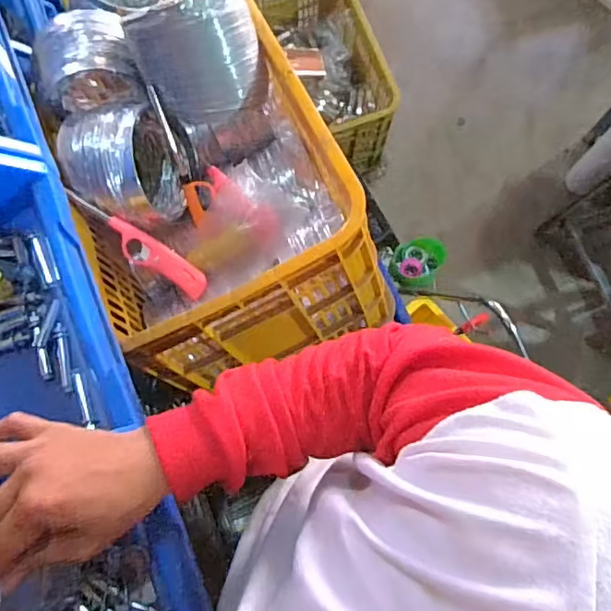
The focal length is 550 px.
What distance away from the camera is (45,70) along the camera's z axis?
0.735 m

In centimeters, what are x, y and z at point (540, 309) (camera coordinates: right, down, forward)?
(68.4, 1.2, 158.9)

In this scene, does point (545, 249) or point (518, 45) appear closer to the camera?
point (545, 249)

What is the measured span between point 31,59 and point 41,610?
0.683 metres

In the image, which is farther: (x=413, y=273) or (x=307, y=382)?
(x=413, y=273)

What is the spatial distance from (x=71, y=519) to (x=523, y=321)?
144.5 cm

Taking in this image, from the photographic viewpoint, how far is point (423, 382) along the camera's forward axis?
371mm

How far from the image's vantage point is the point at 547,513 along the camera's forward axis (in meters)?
0.212

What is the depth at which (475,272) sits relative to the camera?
1.577 m

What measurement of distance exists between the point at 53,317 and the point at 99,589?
0.268 metres

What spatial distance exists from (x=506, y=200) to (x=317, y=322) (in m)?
1.081

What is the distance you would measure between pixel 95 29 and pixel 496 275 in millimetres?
1222

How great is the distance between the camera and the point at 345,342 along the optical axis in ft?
1.445

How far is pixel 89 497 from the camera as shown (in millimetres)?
361

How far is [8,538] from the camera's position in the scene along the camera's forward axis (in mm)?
348

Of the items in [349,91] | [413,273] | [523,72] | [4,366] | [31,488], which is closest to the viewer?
[31,488]

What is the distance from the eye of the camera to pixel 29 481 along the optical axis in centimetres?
35.7

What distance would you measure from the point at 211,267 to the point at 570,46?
1671 millimetres

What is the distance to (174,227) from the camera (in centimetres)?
78.8

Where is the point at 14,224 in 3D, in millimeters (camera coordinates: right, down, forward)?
(-308, -85, 577)

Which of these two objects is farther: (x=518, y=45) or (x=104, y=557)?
(x=518, y=45)

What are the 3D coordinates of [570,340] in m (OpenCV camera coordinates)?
(0.758, 0.099, 1.559)

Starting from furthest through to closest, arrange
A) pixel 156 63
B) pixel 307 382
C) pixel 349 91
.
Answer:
pixel 349 91, pixel 156 63, pixel 307 382
